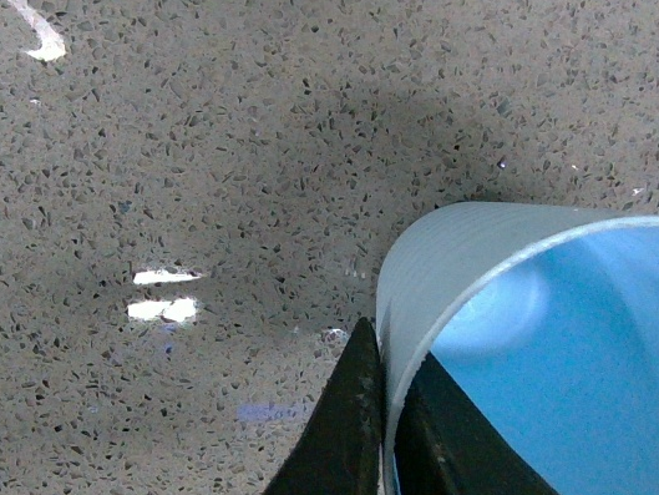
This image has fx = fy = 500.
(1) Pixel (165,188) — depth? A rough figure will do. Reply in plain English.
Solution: The z-distance from the camera to pixel (165,188) is 14 centimeters.
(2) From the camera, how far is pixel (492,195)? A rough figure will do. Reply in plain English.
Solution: The range from the camera to pixel (492,195) is 16 centimeters.
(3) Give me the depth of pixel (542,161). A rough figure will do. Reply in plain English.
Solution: The depth of pixel (542,161) is 16 centimeters.
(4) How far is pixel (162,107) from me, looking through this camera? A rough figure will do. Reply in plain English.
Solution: The distance from the camera to pixel (162,107) is 14 centimeters.
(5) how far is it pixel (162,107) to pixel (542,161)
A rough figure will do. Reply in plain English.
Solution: The segment joining pixel (162,107) and pixel (542,161) has a length of 12 centimeters.
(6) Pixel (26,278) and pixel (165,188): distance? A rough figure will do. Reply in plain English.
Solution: The actual distance between pixel (26,278) and pixel (165,188) is close to 5 centimeters.
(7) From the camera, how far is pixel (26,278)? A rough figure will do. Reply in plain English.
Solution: The distance between the lens and pixel (26,278) is 14 centimeters.
